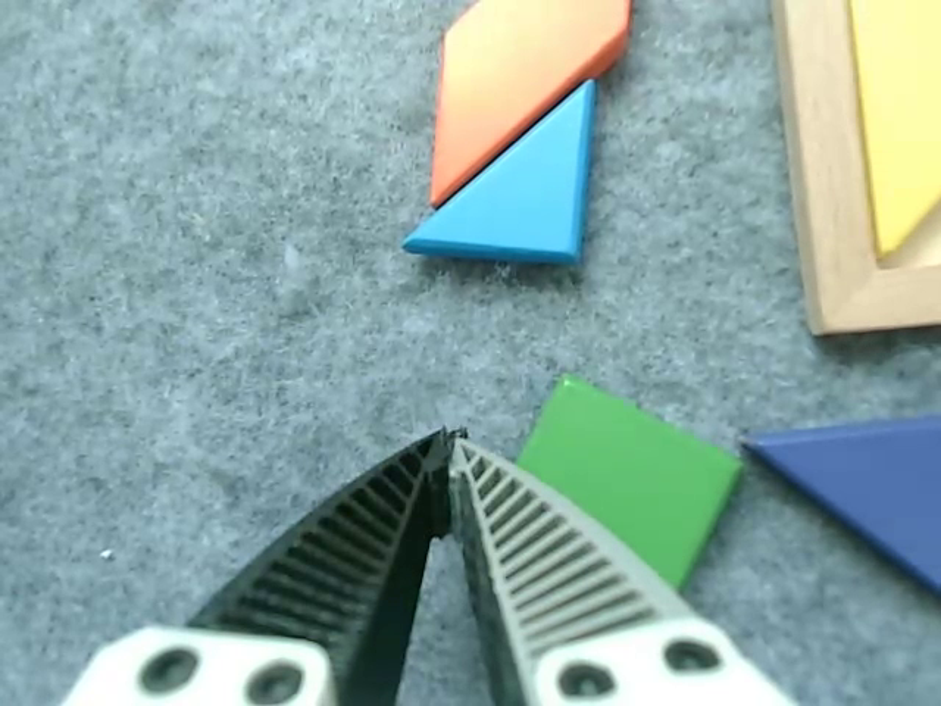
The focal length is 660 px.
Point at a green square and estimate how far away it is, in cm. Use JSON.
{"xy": [632, 477], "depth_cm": 11.9}
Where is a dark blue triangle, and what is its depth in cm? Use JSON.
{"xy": [868, 477], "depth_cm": 11.2}
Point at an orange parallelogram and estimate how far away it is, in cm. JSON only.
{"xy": [522, 74], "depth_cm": 12.6}
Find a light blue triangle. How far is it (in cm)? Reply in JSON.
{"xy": [522, 200], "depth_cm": 12.5}
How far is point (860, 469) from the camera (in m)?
0.112
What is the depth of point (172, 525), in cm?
14.3
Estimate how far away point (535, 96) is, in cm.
12.6
